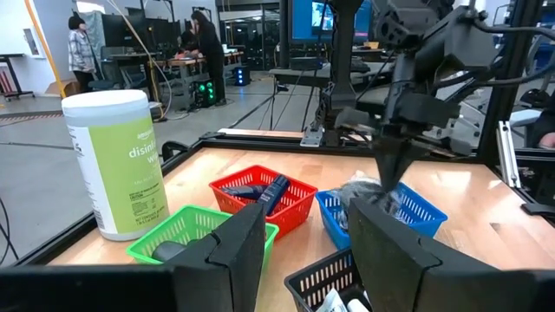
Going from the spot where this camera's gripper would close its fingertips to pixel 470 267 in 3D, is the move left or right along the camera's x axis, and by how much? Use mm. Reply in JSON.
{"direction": "right", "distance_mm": 29}

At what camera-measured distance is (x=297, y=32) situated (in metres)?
1.346

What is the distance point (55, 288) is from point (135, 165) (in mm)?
415

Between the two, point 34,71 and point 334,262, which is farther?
point 34,71

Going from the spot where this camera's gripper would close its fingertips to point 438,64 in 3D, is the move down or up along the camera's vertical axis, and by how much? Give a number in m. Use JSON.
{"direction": "up", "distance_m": 0.134}

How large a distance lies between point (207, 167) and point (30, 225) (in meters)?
1.972

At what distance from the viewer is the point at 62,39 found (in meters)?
4.233

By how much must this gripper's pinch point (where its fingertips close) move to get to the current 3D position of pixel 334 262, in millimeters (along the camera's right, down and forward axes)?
(54, 104, 222)

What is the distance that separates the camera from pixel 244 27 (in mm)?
4713

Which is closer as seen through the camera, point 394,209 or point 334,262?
point 334,262

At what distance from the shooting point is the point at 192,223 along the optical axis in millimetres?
430

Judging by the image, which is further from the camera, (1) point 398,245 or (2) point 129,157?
(2) point 129,157

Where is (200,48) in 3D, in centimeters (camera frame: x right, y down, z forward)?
(-116.7, -163.4, 412.7)

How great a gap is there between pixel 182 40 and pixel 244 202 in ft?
14.221

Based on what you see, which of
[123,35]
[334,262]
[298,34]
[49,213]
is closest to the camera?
[334,262]

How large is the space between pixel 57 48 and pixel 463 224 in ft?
18.300

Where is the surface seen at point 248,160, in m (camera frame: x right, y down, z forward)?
(-0.085, 0.006, 0.760)

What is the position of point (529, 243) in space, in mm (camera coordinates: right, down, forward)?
(392, 133, 436)

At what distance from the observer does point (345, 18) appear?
614mm

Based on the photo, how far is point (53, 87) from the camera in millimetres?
4592

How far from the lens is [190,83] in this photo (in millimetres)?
4165

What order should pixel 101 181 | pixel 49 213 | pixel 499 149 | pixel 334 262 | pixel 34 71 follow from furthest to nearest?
pixel 34 71 > pixel 49 213 > pixel 499 149 > pixel 101 181 > pixel 334 262

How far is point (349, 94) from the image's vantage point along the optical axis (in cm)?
68.6

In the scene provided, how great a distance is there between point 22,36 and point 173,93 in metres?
2.542

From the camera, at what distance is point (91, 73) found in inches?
155.61

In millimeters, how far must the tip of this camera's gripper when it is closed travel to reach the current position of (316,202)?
443

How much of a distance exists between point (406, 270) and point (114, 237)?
48.2cm
